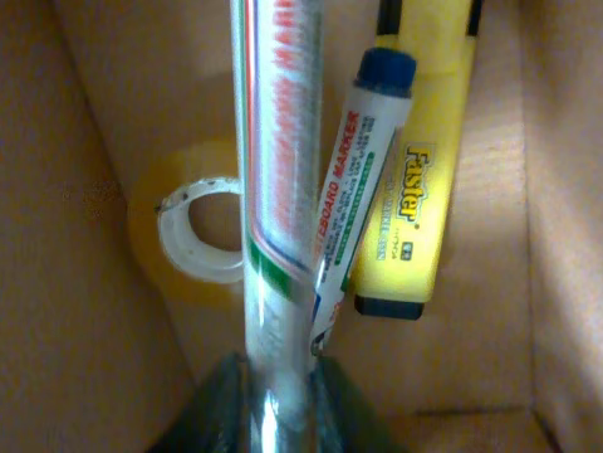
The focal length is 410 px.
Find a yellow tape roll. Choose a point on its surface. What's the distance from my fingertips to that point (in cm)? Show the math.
Where the fingertips would meet: pixel (279, 374), depth ≈ 9.5 cm
Yellow tape roll: pixel (192, 269), depth ≈ 13.4 cm
Forward = object depth - fingertip depth = 13.4 - 9.5 = 3.9 cm
Right of the fingertips ≈ -2.8 cm
Down from the fingertips ≈ -2.0 cm
Distance = √(forward² + right² + down²) = √(3.9² + (-2.8)² + (-2.0)²) = 5.2 cm
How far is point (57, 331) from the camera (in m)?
0.11
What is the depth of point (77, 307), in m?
0.12
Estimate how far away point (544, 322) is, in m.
0.13
